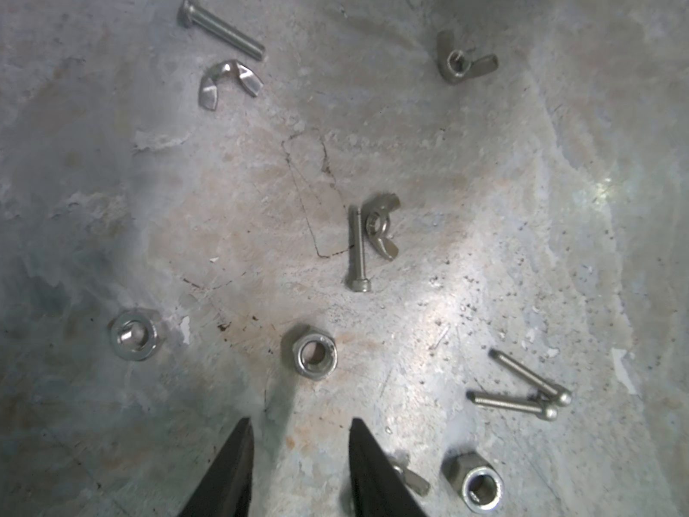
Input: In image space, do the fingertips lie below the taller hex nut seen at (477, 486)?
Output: no
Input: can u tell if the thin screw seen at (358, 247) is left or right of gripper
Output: right
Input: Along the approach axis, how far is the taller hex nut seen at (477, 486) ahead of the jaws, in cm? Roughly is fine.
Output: 1 cm
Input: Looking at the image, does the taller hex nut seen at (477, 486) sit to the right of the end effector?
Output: yes
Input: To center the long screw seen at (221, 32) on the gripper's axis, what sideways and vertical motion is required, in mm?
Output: left: 36 mm, then up: 115 mm
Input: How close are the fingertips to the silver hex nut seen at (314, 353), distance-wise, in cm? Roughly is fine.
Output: 4 cm
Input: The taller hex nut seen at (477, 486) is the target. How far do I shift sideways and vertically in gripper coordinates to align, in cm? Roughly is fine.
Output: right: 8 cm, then down: 6 cm
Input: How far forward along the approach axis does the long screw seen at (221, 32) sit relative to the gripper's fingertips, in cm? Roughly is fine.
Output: 9 cm
